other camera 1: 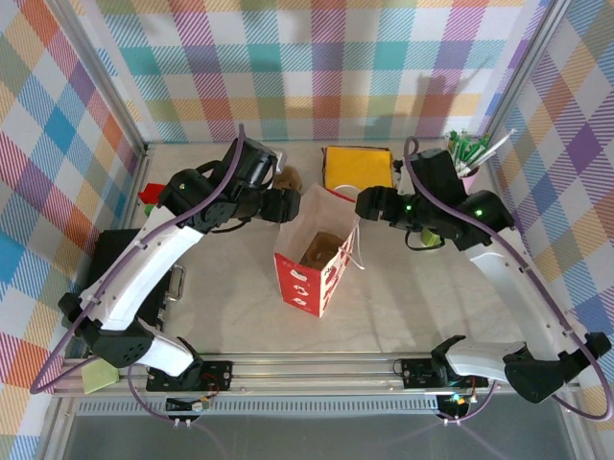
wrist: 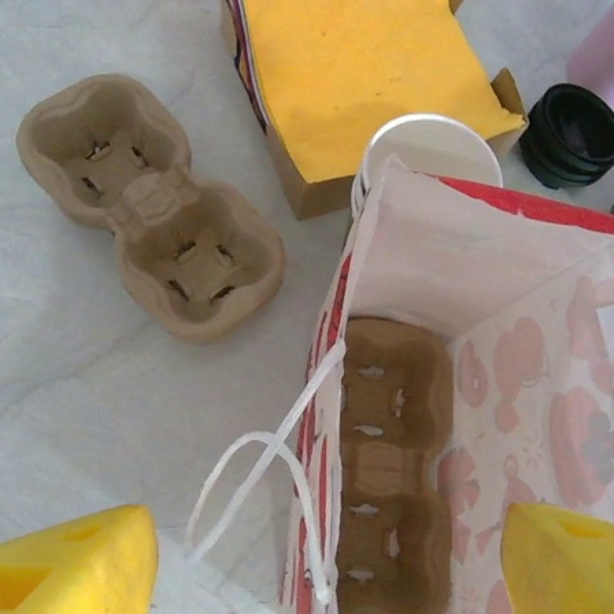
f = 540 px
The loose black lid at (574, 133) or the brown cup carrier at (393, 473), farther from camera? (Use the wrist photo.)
loose black lid
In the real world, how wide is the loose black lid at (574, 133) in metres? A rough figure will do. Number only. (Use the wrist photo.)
0.09
